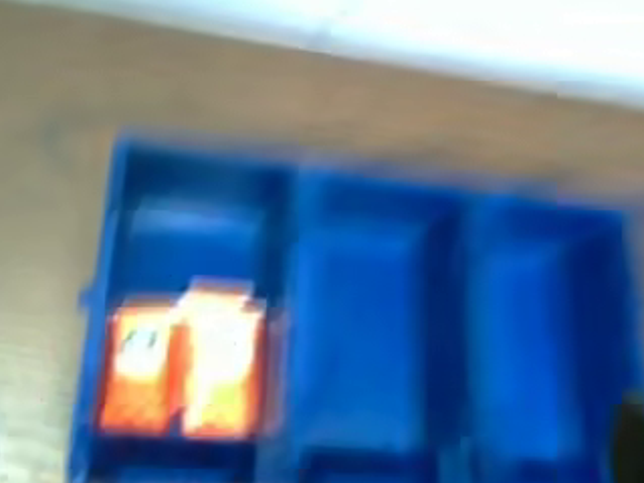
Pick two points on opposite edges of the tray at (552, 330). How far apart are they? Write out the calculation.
Real size ≈ 29.5 cm
Edges: (84, 310), (642, 355)
Apparent size = √((642 - 84)² + (355 - 310)²) = 560 px
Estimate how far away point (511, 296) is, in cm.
43.0
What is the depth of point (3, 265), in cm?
37.7
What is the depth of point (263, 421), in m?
0.342
